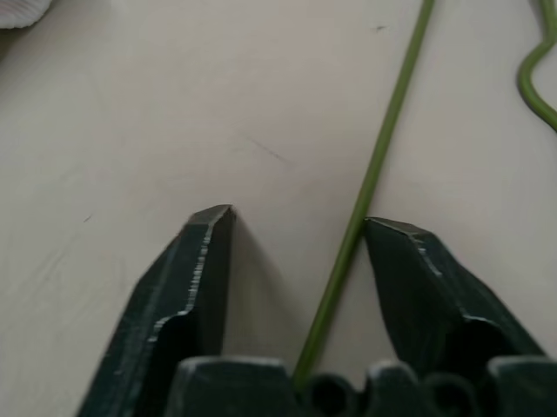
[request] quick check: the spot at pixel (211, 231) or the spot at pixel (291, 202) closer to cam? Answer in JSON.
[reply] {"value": "spot at pixel (211, 231)"}
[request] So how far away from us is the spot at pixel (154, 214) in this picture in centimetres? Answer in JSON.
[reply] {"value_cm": 11.0}
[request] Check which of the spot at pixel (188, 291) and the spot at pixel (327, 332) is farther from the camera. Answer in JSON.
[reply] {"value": "spot at pixel (327, 332)"}
